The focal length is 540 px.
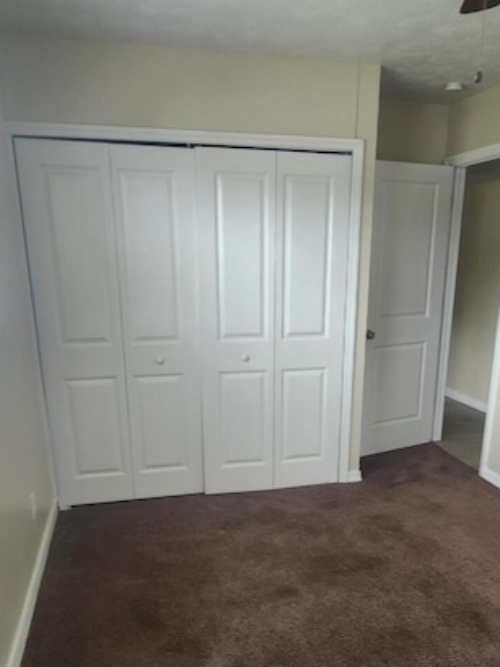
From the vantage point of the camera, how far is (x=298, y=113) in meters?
3.20

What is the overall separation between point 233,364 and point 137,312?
0.62 metres

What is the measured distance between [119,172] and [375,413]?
2278mm

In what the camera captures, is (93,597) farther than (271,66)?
No

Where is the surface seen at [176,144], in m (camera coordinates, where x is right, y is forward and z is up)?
(-0.38, 3.13, 0.96)

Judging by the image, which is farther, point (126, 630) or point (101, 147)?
point (101, 147)

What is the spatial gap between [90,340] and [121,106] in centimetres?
120

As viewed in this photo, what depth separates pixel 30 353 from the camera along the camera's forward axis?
2.88 meters

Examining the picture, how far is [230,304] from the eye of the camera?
3222mm

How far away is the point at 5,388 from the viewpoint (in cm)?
230

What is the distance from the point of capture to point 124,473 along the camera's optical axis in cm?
323

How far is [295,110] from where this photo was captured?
10.5 feet

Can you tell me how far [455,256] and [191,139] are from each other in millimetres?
2033

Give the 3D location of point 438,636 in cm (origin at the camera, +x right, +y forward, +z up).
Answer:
(76, 193, -122)

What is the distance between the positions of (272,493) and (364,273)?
148 cm

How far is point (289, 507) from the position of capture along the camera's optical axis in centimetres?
311

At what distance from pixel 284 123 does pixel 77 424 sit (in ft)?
6.71

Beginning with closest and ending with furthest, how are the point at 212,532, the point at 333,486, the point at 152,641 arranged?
the point at 152,641 → the point at 212,532 → the point at 333,486

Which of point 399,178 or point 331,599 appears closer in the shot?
point 331,599

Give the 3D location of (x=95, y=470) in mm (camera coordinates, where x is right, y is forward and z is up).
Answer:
(-924, 3197, -850)

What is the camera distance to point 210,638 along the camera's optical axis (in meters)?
1.98

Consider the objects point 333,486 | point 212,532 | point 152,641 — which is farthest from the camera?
point 333,486

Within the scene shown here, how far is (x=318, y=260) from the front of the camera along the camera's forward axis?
328 centimetres
